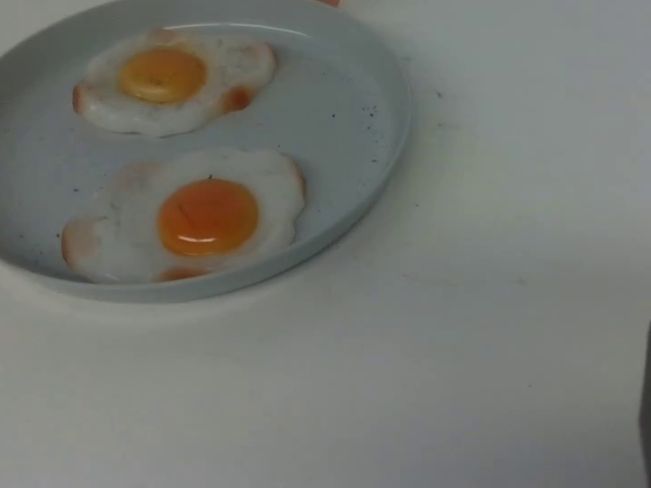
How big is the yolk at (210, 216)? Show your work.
True size ≈ 3.6 cm
Edge pixels: (158, 224), (257, 209)
Apparent size = √((257 − 158)² + (224 − 209)²) = 100 px
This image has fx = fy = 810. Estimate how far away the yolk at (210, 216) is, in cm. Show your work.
Depth = focal length × true size ÷ apparent size = 810 × 3.6 ÷ 100 = 29.2 cm
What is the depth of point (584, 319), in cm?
28.2
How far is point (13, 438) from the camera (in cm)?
25.2
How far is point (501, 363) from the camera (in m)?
0.269
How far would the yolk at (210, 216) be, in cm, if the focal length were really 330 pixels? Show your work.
Depth = focal length × true size ÷ apparent size = 330 × 3.6 ÷ 100 = 11.9 cm
